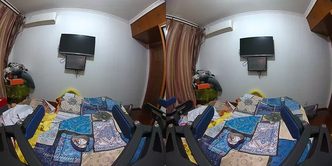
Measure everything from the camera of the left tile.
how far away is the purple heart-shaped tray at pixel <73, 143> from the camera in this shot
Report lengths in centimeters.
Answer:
~31.4 cm
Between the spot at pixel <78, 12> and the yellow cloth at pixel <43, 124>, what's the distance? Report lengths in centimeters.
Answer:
~227.1 cm
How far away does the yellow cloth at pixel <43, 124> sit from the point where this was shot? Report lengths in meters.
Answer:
~0.511 m
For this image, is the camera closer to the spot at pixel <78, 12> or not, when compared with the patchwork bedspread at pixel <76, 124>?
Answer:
no
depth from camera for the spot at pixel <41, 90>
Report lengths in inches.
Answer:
~65.7 in
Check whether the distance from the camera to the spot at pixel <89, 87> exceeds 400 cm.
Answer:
no
